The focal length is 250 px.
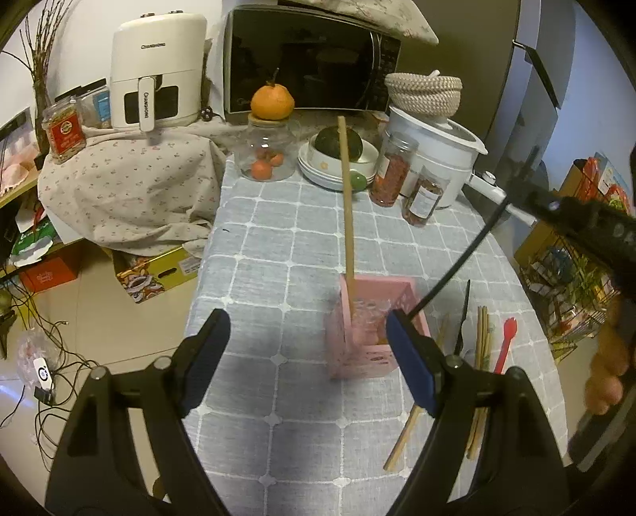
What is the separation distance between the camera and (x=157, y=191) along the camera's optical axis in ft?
1.49

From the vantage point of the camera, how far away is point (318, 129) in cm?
57.7

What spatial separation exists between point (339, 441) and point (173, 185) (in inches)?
21.99

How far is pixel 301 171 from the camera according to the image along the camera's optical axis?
1.698 ft

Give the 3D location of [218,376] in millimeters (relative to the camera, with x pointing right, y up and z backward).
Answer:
(-95, -135, -221)

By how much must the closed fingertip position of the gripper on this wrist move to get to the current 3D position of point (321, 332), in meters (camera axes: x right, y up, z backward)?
(0.017, -0.062, -0.146)

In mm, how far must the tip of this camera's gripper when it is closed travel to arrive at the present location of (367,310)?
141

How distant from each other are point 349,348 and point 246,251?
223 millimetres

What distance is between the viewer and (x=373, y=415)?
0.687 feet

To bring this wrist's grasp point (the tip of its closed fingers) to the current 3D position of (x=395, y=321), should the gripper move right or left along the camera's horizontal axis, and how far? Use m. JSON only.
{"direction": "right", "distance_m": 0.040}

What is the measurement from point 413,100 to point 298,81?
249 mm

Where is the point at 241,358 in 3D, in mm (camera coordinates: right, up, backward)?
(-71, -118, -241)

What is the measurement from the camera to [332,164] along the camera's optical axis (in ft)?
1.42

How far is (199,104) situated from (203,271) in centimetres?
42.6

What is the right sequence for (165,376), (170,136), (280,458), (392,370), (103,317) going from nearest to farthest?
(165,376)
(280,458)
(392,370)
(170,136)
(103,317)

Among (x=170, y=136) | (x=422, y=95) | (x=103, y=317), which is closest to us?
(x=422, y=95)

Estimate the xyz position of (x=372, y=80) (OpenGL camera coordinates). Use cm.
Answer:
(16.7, 43.6, -50.3)

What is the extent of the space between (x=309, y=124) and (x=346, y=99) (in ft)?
0.38

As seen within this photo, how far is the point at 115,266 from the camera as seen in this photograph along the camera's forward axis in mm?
489

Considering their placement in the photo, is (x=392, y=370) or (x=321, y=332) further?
(x=321, y=332)

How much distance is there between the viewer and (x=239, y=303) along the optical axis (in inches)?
11.35

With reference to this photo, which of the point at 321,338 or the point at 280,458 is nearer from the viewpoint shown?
the point at 280,458

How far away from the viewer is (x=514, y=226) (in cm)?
114.4

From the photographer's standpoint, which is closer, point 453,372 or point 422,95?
point 453,372

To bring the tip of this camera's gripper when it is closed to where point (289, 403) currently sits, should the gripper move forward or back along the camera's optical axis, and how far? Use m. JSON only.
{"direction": "forward", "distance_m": 0.084}

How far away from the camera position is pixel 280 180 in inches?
19.05

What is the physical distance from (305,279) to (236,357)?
13.8 centimetres
